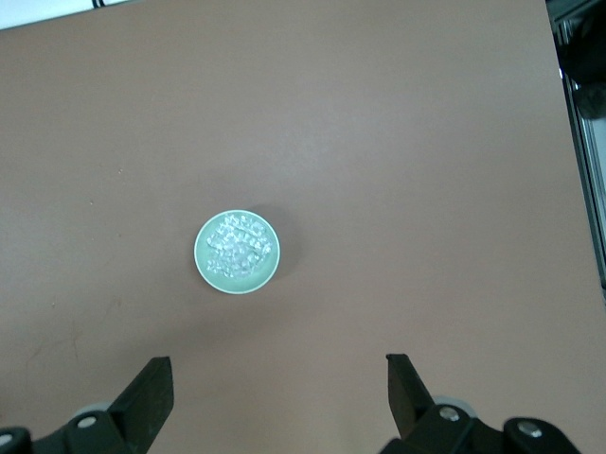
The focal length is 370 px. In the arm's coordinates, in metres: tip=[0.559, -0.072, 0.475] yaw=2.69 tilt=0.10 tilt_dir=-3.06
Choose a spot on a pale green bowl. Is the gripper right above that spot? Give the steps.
Pale green bowl: at (247, 284)
Where the gripper would land: (272, 248)
Gap right in the picture: about -0.042 m
Gap up in the picture: about -0.059 m
Picture right, in the arm's axes = (cos(yaw), sin(yaw)) = (cos(2.69), sin(2.69)) = (-0.900, 0.436)
Picture up, in the arm's axes = (-sin(yaw), cos(yaw)) = (-0.436, -0.900)
Move = gap right * picture right + gap up * picture up = -0.042 * (-0.900, 0.436) + (-0.059) * (-0.436, -0.900) = (0.064, 0.035) m
Goal = tip + move = (0.559, -0.072) + (0.064, 0.035) = (0.623, -0.037) m
Length of the move = sqrt(0.064^2 + 0.035^2) = 0.073 m
Lined up (within 0.02 m)? 0.073 >= 0.02, so no
